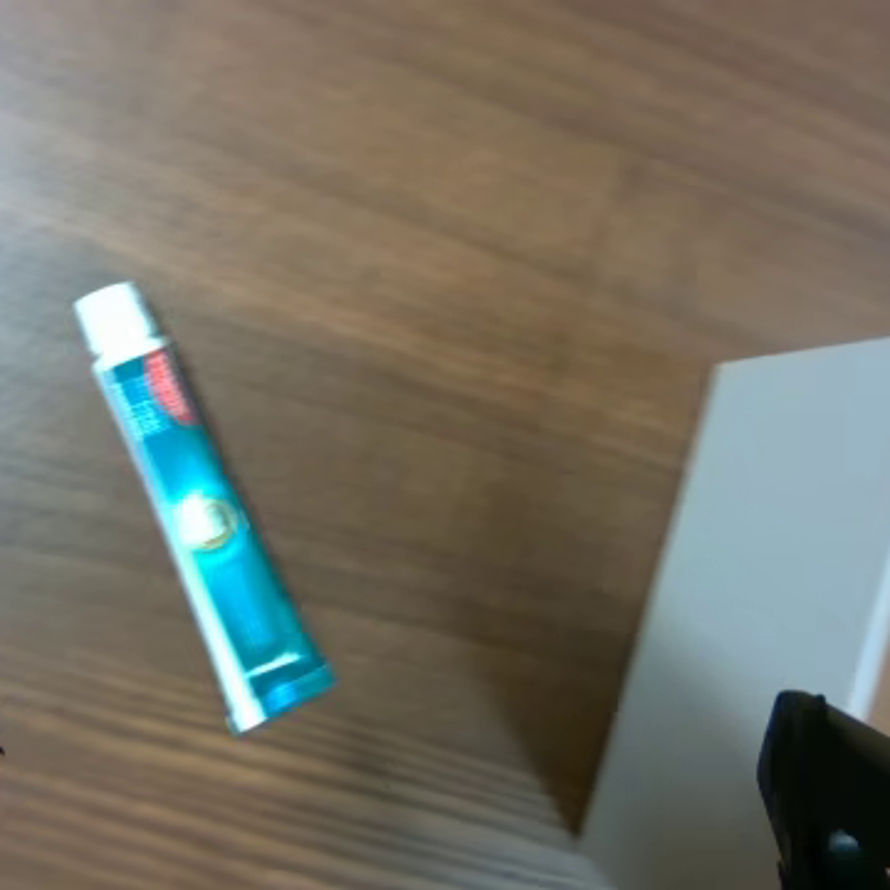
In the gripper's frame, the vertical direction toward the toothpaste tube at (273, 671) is down.
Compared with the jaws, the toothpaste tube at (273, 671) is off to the left.
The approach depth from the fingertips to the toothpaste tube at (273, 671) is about 12.9 centimeters.
